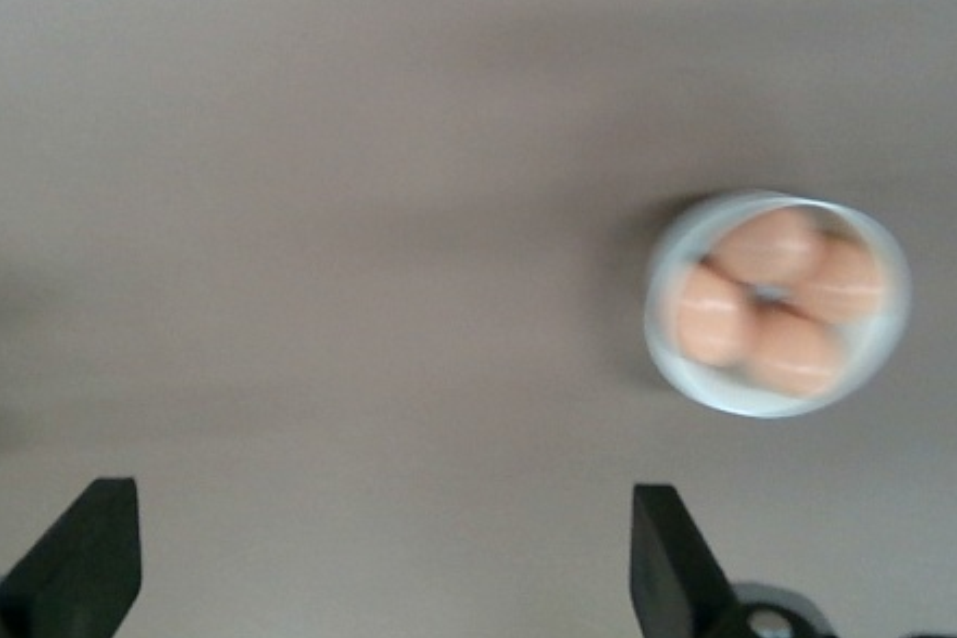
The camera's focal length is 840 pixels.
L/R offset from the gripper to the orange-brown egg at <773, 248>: 165 millimetres to the right
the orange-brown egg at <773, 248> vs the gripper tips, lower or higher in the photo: higher
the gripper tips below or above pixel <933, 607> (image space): above
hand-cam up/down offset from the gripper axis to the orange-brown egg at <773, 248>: 9 millimetres up
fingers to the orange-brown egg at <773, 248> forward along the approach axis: 230 millimetres
